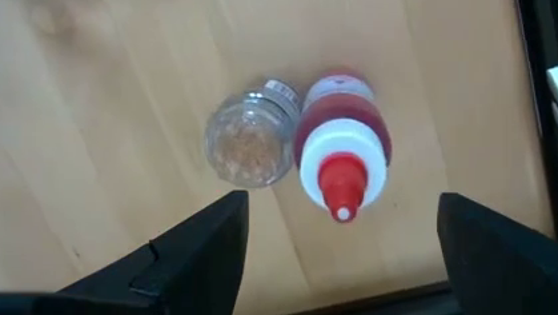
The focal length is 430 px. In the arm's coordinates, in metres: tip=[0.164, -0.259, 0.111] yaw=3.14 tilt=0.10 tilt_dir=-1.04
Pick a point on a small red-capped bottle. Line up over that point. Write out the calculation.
Small red-capped bottle: pixel (341, 143)
Going straight down, the gripper lands at: (341, 200)
Error right in the image: about 0.000 m
Error up in the image: about 0.010 m
Image right, in the arm's axes = (cos(yaw), sin(yaw)) = (cos(3.14), sin(3.14)) = (-1.000, 0.002)
Image up, in the arm's axes = (-sin(yaw), cos(yaw)) = (-0.002, -1.000)
Move = error right * image right + error up * image up = 0.000 * (-1.000, 0.002) + 0.010 * (-0.002, -1.000) = (0.000, -0.010) m
Goal = tip + move = (0.164, -0.259) + (0.000, -0.010) = (0.164, -0.269) m
Length of the move = sqrt(0.000^2 + (-0.010)^2) = 0.010 m
Lined up already (within 0.02 m)? 0.010 < 0.02, so yes
